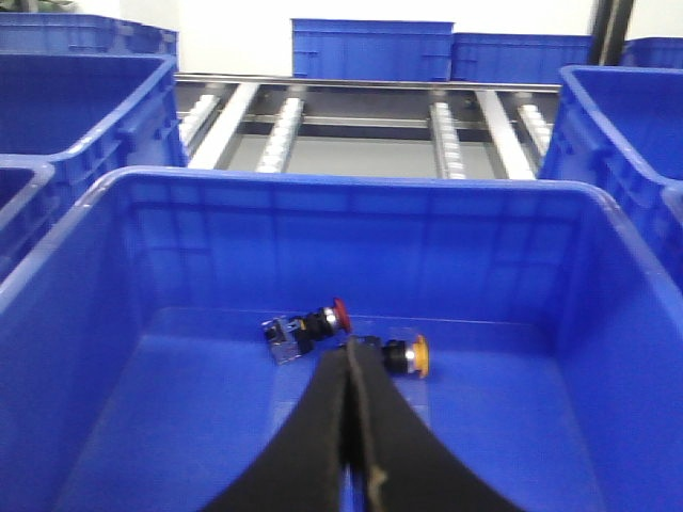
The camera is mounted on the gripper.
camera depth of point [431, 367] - 493 mm
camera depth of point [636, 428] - 354 mm
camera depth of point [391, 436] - 78 mm
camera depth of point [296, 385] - 477 mm
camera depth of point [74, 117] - 789 mm
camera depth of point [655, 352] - 337 mm
